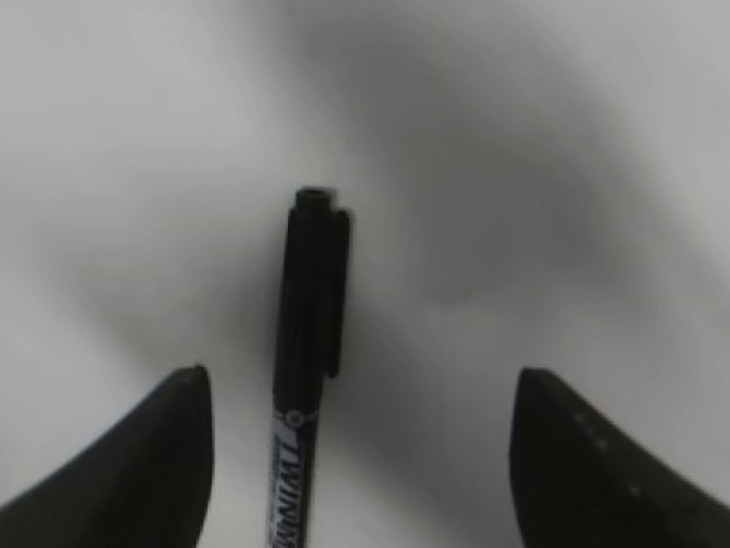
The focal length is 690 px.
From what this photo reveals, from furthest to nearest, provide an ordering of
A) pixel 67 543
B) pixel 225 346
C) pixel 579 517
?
pixel 225 346 > pixel 579 517 > pixel 67 543

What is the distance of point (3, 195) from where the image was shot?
0.14 m

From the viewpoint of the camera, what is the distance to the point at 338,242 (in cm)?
14.6

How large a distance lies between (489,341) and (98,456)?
3.81 inches

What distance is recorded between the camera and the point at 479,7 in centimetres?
13.8

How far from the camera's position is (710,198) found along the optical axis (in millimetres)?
155

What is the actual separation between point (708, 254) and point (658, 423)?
0.140 ft

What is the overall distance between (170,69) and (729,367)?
143 mm

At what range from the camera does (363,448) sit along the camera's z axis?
0.555 ft

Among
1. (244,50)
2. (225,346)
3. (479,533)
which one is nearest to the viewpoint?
(244,50)

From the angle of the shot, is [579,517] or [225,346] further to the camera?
[225,346]

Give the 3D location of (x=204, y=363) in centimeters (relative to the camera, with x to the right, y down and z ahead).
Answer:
(-3.7, 2.0, 15.8)

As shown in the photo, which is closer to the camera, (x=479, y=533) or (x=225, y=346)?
(x=225, y=346)

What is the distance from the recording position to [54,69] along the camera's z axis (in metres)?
0.14

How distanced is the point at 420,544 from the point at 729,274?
98mm

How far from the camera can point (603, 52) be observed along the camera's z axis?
0.14 metres

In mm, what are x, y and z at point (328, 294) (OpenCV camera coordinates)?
(-8, 4, 147)

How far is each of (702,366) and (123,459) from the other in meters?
0.14

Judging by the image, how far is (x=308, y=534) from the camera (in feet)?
0.58

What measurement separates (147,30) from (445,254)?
7.8 centimetres

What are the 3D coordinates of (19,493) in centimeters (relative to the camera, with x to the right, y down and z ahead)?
(-8.1, 5.1, 16.6)

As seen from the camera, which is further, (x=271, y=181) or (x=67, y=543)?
(x=271, y=181)

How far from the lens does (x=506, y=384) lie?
16.6 centimetres
